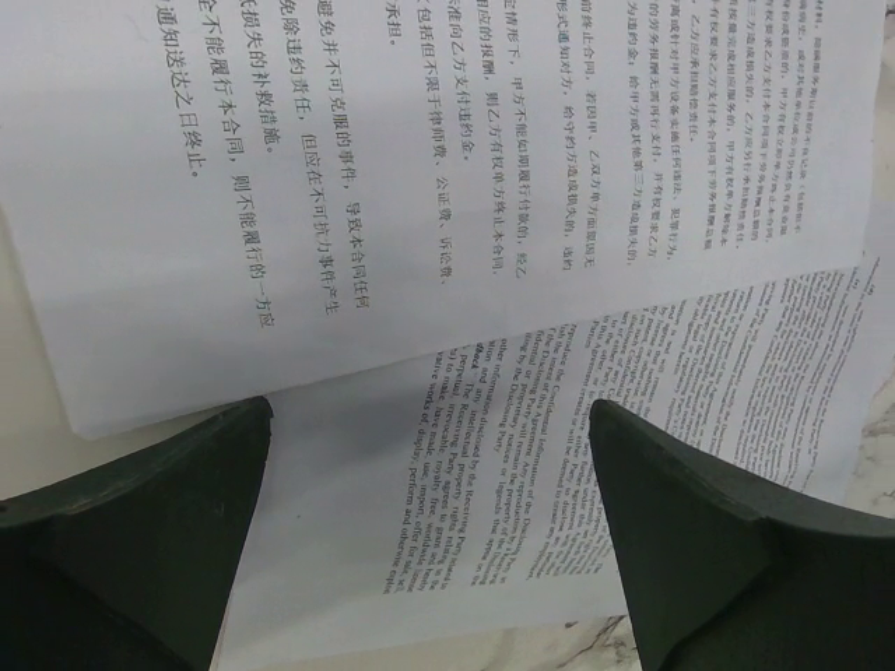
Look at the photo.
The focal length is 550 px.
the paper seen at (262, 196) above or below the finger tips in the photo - above
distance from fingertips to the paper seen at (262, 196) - 69mm
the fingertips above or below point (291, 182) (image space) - below
